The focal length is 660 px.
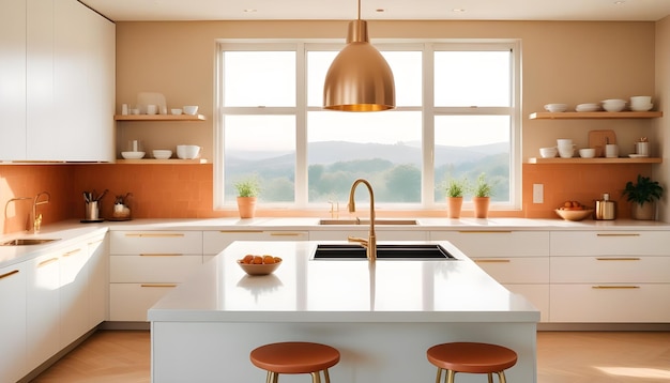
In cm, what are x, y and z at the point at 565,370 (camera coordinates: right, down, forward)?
(153, 119, 438)

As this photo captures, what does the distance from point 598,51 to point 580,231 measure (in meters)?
1.74

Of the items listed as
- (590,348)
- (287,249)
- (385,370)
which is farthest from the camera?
(590,348)

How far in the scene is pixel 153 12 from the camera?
18.4 feet

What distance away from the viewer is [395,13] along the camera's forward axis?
18.5 feet

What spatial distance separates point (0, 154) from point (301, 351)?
2.56 m

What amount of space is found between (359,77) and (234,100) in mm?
3286

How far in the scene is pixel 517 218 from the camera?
5918mm

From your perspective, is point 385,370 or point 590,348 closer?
point 385,370

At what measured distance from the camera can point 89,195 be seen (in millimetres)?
5750

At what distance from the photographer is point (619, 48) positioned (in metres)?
5.90

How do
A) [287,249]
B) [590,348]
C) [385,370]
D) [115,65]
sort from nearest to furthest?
[385,370], [287,249], [590,348], [115,65]

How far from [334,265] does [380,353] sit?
2.65 ft

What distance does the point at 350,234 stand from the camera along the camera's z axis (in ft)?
17.4

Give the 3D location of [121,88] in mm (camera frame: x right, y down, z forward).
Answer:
(-1921, -929, 5934)

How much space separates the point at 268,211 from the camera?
6.04 metres

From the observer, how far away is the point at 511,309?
2305mm

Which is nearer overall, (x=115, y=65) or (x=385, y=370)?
(x=385, y=370)

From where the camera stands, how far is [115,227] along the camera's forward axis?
17.3ft

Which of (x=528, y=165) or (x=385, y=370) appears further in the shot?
(x=528, y=165)

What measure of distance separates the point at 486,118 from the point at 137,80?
321 centimetres

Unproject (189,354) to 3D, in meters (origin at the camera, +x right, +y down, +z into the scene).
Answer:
(-0.55, 0.62, 2.49)

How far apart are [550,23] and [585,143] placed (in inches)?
44.7
